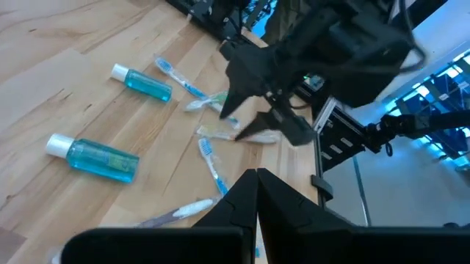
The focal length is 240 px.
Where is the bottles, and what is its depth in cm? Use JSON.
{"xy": [103, 158], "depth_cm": 26.1}
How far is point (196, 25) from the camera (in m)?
0.599
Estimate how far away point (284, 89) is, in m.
0.300
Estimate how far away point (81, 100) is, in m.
0.309
